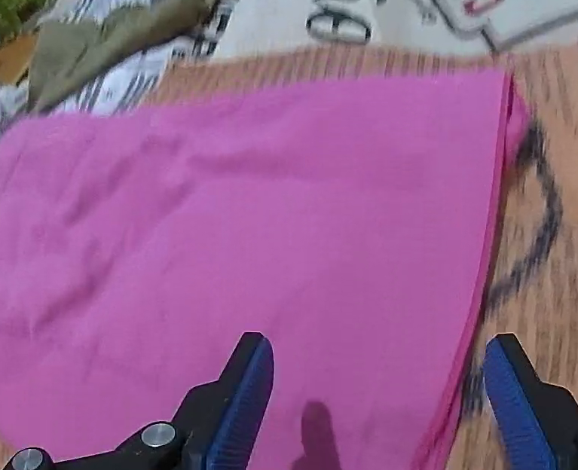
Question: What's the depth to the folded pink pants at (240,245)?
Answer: 212 millimetres.

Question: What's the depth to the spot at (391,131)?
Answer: 230 millimetres.

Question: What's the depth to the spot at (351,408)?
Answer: 156 millimetres.

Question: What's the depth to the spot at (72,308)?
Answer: 207 millimetres.

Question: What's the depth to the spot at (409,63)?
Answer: 312 millimetres.

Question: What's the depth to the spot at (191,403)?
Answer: 93 millimetres.

